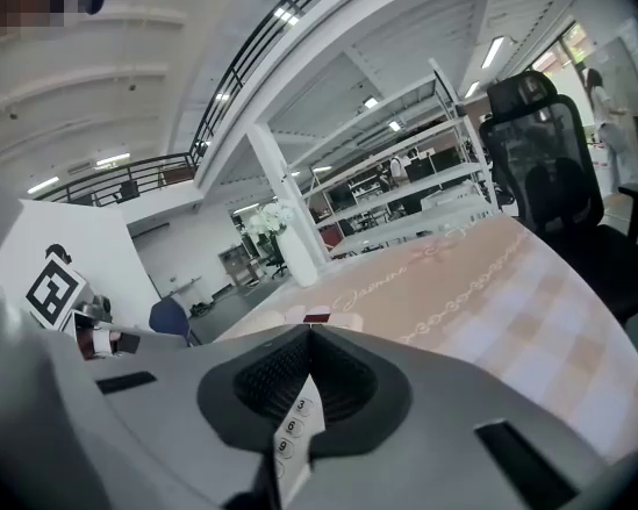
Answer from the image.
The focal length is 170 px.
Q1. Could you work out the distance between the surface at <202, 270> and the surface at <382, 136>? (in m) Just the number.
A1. 6.73

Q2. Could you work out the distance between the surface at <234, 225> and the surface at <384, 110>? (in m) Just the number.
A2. 5.03

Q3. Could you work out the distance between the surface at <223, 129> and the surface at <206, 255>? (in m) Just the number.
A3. 3.49

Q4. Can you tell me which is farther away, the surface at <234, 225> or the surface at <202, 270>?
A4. surface at <234, 225>

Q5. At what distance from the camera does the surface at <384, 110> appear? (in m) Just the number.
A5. 1.33

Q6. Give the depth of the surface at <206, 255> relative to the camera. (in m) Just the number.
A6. 4.40

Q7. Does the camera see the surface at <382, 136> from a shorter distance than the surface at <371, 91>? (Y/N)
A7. N.

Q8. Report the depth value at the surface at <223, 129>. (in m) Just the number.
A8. 2.04

